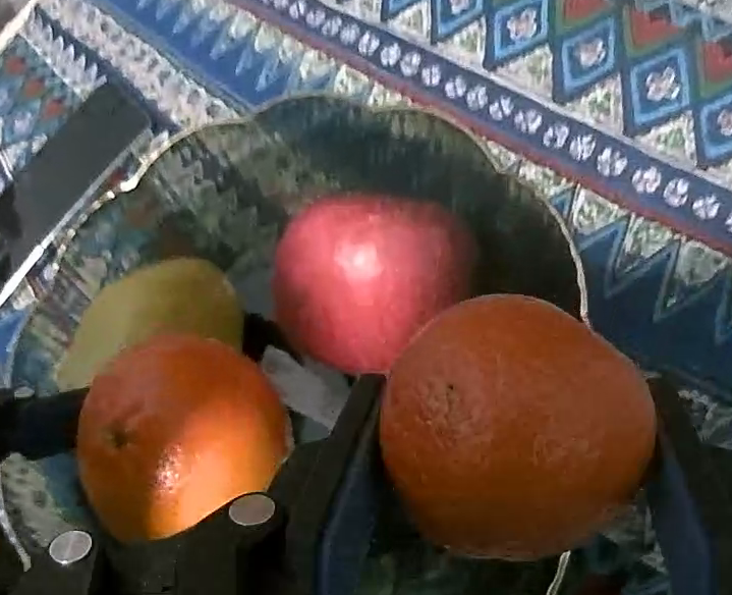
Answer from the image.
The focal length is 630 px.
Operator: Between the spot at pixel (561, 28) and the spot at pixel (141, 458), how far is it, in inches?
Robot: I get 9.6in.
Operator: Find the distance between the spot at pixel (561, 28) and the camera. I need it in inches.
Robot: I'd say 10.1in.
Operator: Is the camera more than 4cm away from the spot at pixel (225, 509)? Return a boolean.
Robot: true
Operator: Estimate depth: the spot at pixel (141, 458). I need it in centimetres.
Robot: Approximately 15.0cm.
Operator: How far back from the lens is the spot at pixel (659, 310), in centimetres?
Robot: 20.5cm from the camera.
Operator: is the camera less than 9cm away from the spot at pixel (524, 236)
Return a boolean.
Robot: false
